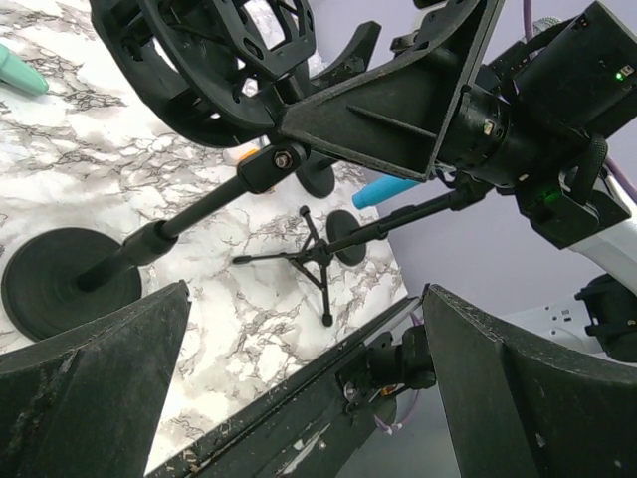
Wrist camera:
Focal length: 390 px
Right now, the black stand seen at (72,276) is 283 mm from the gripper tips.
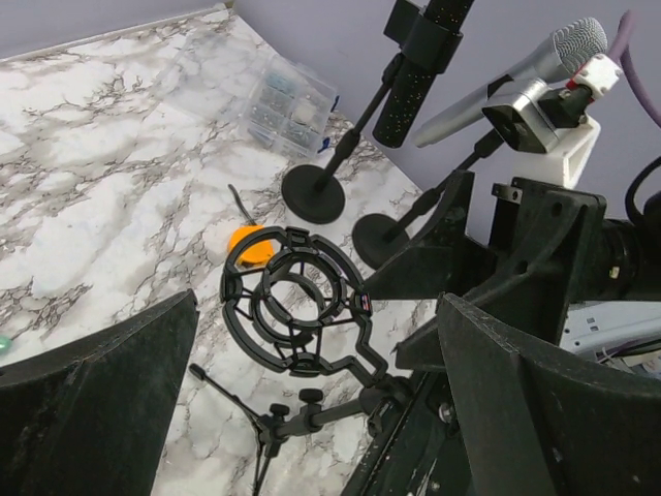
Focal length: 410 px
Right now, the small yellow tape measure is 412 mm from the gripper tips.
